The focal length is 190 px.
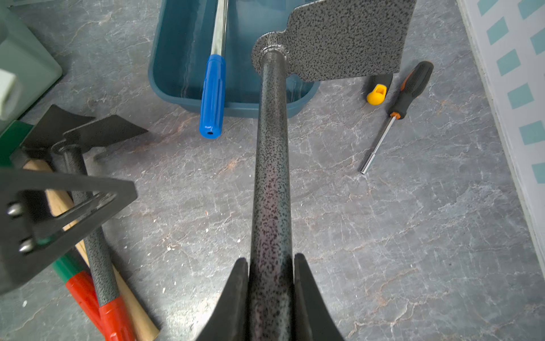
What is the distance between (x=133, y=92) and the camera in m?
0.36

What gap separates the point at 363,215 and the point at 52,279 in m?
0.50

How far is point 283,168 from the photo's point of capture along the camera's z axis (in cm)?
11.2

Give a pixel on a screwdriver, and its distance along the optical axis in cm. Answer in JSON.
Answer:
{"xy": [410, 89], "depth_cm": 30.1}

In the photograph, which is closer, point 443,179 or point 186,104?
point 186,104

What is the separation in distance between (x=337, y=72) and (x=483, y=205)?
317 millimetres

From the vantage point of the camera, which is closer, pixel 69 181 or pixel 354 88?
pixel 69 181

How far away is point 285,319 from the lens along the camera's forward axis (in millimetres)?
69

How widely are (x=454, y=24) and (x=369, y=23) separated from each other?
36.3 cm

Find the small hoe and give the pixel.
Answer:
(271,177)

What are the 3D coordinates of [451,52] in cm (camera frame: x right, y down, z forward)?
(32.6, -18.8, 33.7)

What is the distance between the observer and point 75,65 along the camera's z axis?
1.242 feet

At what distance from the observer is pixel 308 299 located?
0.220ft

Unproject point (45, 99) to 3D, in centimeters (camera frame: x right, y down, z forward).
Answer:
(-43.2, -12.0, 36.8)

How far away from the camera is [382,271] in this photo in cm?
27.8

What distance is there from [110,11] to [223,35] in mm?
314

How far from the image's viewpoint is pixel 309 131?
1.061 feet

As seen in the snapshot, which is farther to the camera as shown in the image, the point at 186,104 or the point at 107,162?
the point at 107,162

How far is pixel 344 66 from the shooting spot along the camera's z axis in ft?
0.56
